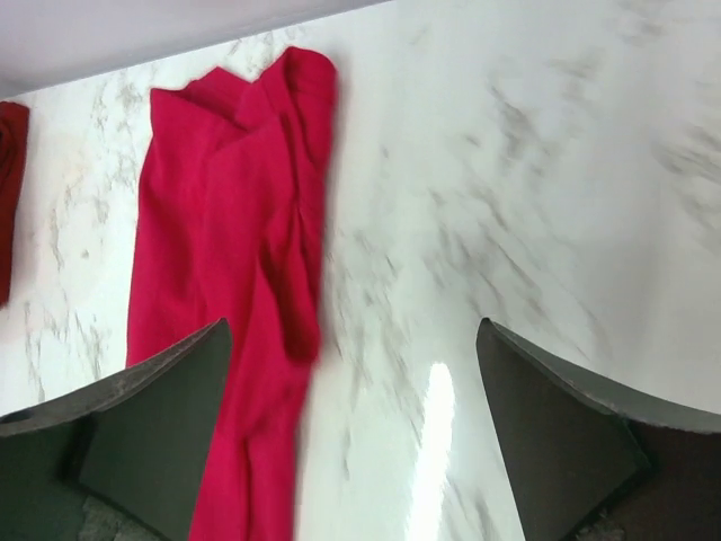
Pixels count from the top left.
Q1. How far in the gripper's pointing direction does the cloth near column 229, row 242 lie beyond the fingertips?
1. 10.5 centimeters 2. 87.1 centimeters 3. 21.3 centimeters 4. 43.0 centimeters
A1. 1.

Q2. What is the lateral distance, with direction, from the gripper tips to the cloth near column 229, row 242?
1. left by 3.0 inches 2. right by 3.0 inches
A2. 1.

